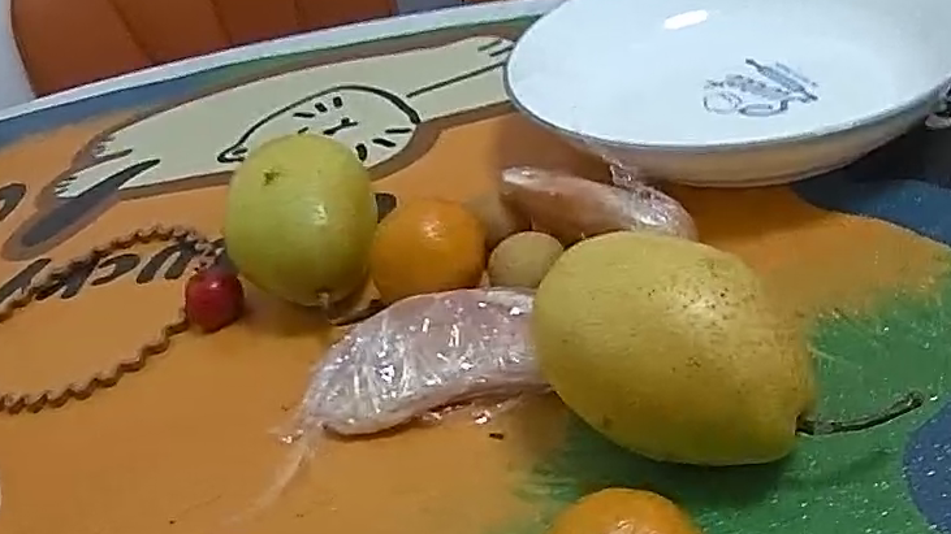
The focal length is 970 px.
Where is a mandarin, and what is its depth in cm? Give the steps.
Position in the image: (429, 250)
Edges: (370, 257), (487, 234)
Span in pixels = √((487 − 370)² + (257 − 234)²) = 119 px
True span ≈ 4.2 cm
Depth = focal length × true span ÷ span in pixels = 970 × 4.2 ÷ 119 = 34.2 cm
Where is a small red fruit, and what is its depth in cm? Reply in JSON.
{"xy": [215, 298], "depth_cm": 37.0}
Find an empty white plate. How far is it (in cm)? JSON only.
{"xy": [748, 81], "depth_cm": 41.8}
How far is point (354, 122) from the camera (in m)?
0.497
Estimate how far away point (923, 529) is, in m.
0.232
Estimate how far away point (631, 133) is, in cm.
39.3
